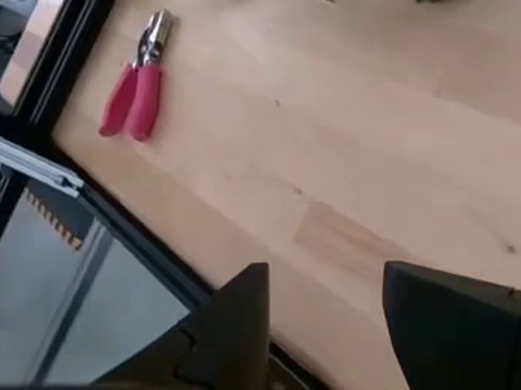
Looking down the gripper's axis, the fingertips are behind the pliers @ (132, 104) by 39.0 centimeters.
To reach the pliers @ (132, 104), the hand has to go left.
